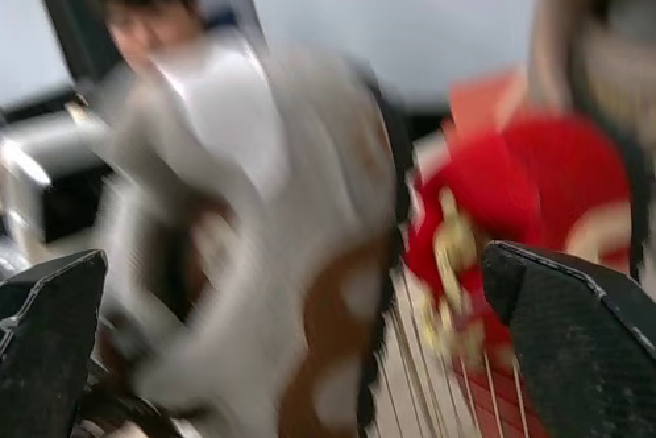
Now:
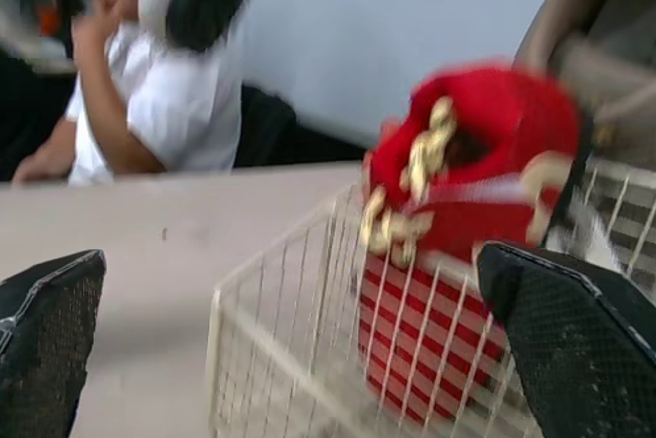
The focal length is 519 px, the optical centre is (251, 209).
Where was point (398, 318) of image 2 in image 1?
[500, 408]
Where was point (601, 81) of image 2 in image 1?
[637, 79]
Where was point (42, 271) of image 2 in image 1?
on the gripper
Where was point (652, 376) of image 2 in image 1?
on the gripper
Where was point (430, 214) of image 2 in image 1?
[478, 320]
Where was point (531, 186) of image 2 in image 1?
hidden
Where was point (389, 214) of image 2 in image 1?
[441, 315]
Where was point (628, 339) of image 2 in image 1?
on the gripper
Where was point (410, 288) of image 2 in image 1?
[497, 380]
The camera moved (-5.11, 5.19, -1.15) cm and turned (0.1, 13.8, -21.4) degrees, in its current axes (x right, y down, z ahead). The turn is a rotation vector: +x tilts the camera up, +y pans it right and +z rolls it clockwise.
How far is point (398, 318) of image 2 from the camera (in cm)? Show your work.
Match in image 1: (500, 408)
Lens distortion: small
Without the rotation = (500, 408) rotated by (-0.1, -13.8, 21.4) degrees = (281, 447)
Parallax in y = 447 - 318 = 129 px
Pixels from centre = 447 - 209 = 238 px
Depth = (focal length · move down - pixels from centre · move ahead) / parallax = (519 · 5.19 - 238 · (-1.15)) / 129 = (2693.61 - (-273.7)) / 129 = 2967.31 / 129 = 23.0 cm
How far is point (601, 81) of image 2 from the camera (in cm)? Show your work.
Match in image 1: (637, 79)
Lens distortion: too large to triangulate
Depth ≈ 21.0 cm
